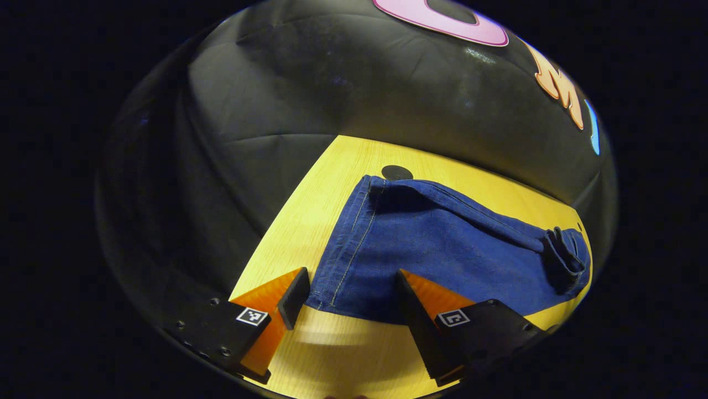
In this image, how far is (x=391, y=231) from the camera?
141mm

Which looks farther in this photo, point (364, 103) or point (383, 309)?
point (364, 103)

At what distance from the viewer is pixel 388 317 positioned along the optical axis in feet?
0.310

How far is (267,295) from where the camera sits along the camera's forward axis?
8.0 centimetres

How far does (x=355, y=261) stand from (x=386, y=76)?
0.727 ft

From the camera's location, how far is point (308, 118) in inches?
8.82

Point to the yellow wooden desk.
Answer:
(310, 221)

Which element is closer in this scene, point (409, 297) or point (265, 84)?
point (409, 297)

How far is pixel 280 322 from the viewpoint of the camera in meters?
0.066

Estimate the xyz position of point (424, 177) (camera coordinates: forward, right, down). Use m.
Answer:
(0.193, 0.083, -0.034)

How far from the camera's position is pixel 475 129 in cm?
17.5

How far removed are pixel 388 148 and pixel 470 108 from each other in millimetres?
133

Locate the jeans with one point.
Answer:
(442, 255)

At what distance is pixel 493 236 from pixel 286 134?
12.24 inches

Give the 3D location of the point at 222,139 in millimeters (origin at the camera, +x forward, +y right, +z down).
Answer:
(246, -249, -136)

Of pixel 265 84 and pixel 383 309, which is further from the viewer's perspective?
pixel 265 84

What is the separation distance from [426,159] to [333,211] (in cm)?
15.5

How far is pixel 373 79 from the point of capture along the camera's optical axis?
0.162 metres

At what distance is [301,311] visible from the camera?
9.6cm
